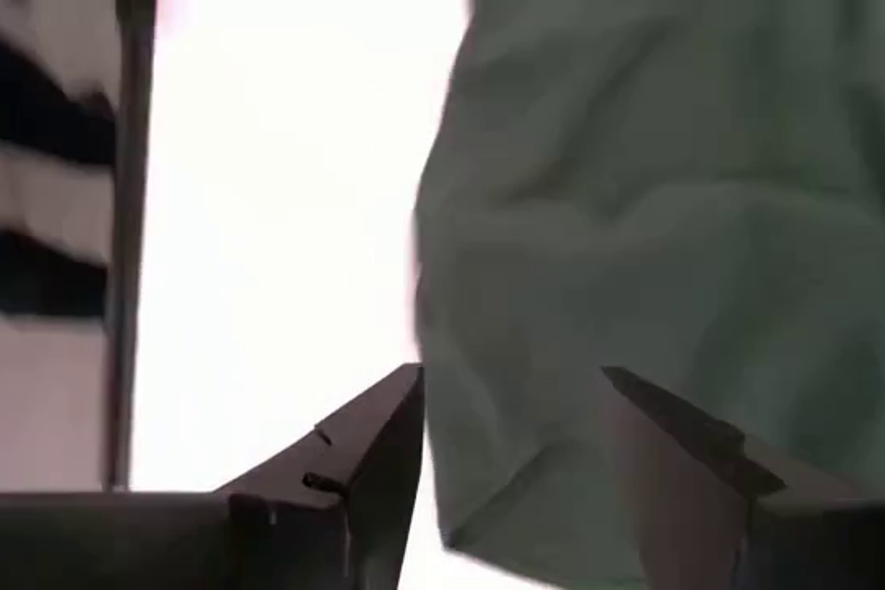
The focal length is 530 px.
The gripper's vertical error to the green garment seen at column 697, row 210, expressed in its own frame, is 0.8 centimeters up.
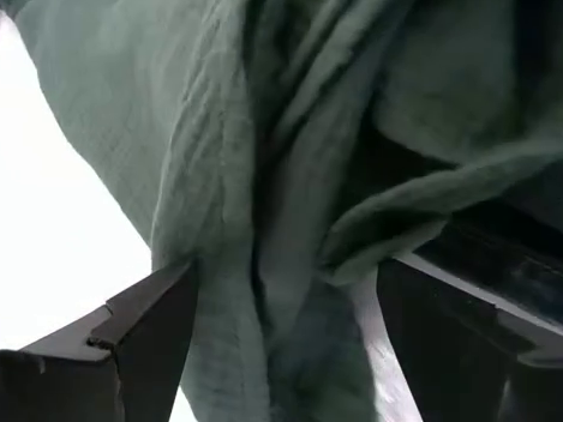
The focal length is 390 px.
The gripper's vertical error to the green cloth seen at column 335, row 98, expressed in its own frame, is 4.7 centimeters up.
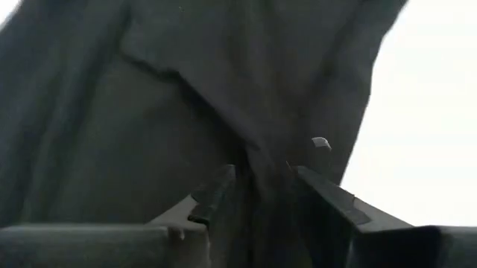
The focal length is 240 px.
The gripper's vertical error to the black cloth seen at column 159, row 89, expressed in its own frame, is 3.0 centimeters up.
